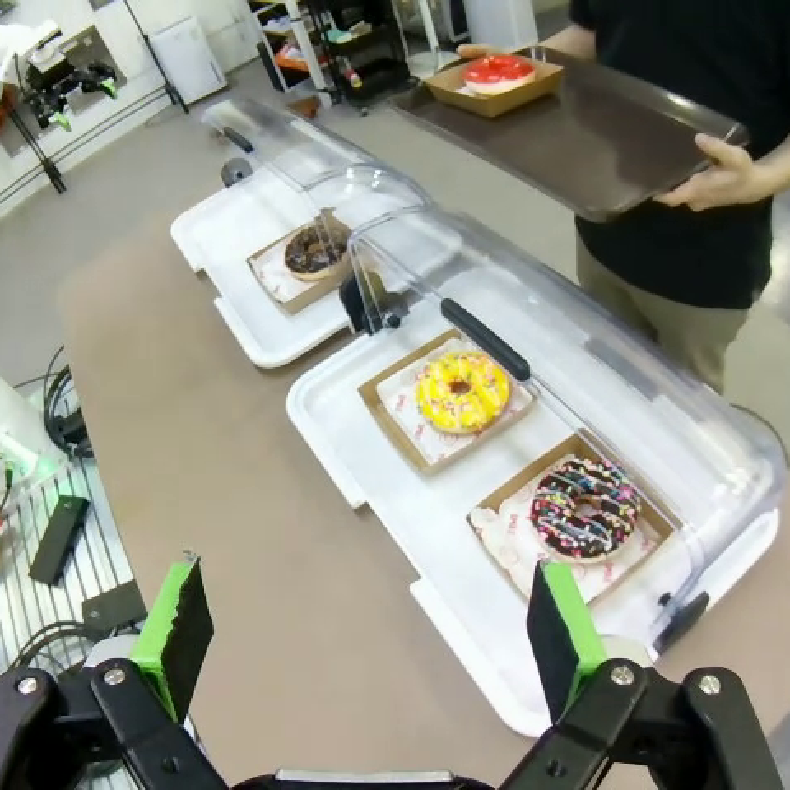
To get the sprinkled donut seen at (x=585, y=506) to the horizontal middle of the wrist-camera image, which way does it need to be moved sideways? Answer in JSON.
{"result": "left"}
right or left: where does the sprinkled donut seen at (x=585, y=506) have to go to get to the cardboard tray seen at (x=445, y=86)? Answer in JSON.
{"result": "left"}
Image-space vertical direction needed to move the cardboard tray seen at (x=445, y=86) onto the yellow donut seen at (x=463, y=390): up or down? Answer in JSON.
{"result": "down"}
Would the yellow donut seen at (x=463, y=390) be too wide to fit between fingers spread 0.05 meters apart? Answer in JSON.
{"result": true}
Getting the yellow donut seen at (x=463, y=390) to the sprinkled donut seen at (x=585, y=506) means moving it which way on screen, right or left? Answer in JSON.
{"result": "right"}
